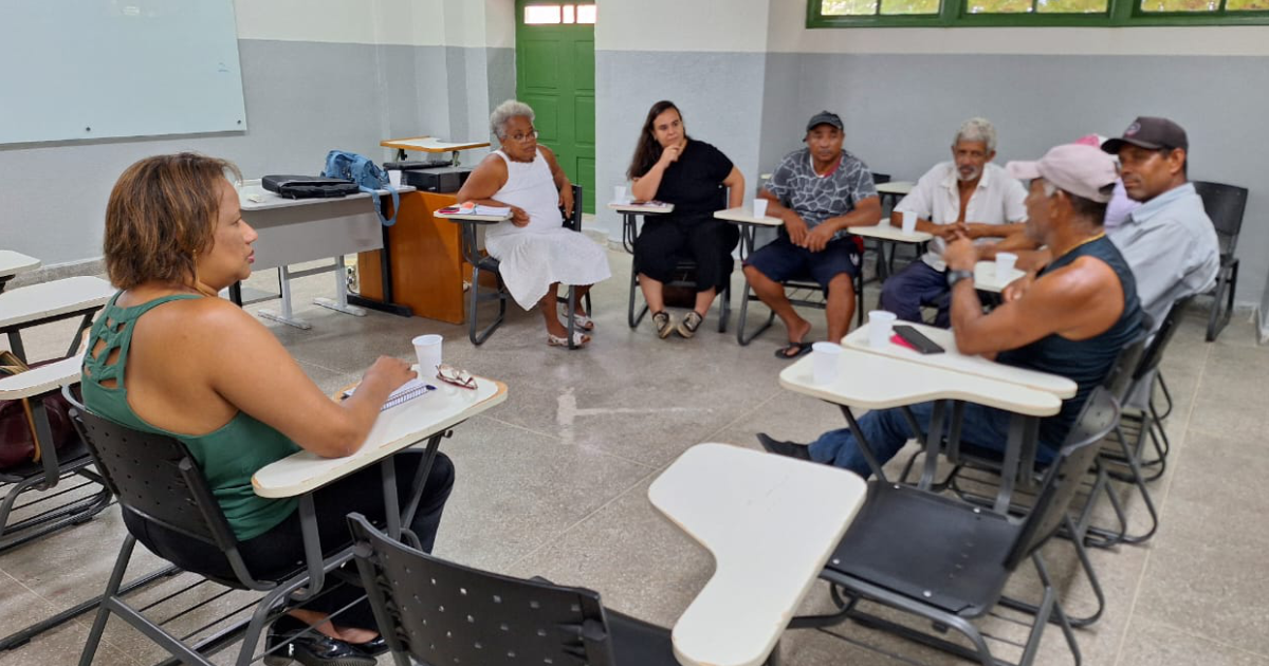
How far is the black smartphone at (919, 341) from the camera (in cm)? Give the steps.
Edge pixels: (892, 329), (945, 350)
True span across the line of sight ≈ 15.4 cm
Apparent span = √((945 − 892)² + (350 − 329)²) = 57 px
Focal length ≈ 840 px
Distance = focal length × true span ÷ apparent span = 840 × 15.4 ÷ 57 = 226.9 cm
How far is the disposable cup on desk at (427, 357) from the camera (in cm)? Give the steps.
Edge pixels: (428, 333), (428, 380)
True span across the line of sight ≈ 11.3 cm
Apparent span = 380 − 333 = 47 px
Distance = focal length × true span ÷ apparent span = 840 × 11.3 ÷ 47 = 202.0 cm
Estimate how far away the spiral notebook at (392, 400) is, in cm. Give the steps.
Edge pixels: (341, 399), (435, 386)
True span across the line of sight ≈ 21.7 cm
Apparent span = √((435 − 341)² + (399 − 386)²) = 95 px
Distance = focal length × true span ÷ apparent span = 840 × 21.7 ÷ 95 = 191.9 cm
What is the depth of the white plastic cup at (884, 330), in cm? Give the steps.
Edge pixels: (882, 310), (882, 346)
True span across the line of sight ≈ 9.8 cm
Apparent span = 346 − 310 = 36 px
Distance = focal length × true span ÷ apparent span = 840 × 9.8 ÷ 36 = 228.7 cm
